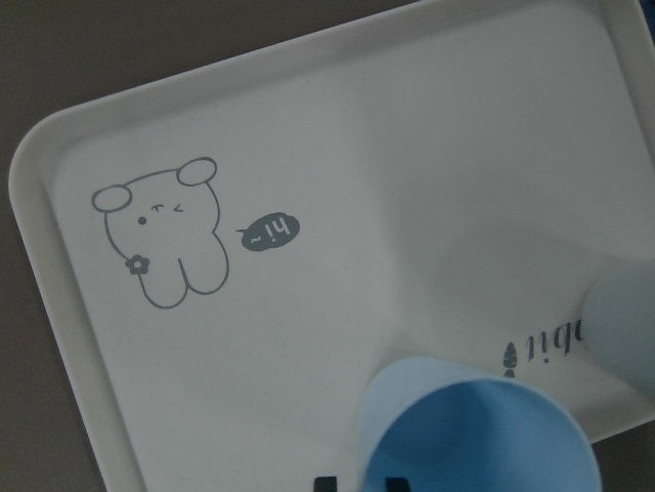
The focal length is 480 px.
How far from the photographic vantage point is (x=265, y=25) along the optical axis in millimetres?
230

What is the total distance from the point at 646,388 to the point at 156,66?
260 millimetres

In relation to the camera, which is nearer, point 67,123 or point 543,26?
point 67,123

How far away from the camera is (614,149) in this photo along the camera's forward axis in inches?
9.36

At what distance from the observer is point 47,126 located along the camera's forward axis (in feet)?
0.705

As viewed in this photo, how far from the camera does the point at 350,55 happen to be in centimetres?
23.1

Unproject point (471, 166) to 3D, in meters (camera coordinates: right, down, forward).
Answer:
(0.070, -0.040, 0.234)

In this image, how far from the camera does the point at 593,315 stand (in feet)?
0.730

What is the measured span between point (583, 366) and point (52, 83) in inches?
11.43

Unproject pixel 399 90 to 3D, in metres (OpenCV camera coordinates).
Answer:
(0.035, -0.077, 0.233)

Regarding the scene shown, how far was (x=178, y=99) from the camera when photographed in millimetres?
223

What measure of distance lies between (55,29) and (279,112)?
0.113m

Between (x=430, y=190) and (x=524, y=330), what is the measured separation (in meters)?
0.083

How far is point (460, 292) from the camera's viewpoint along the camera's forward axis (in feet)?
0.764

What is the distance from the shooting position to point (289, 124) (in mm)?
229

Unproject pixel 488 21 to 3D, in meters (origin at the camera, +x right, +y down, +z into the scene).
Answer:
(0.080, -0.113, 0.235)

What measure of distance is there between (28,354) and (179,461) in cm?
8.7

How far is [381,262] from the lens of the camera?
0.758ft

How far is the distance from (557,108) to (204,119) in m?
0.174
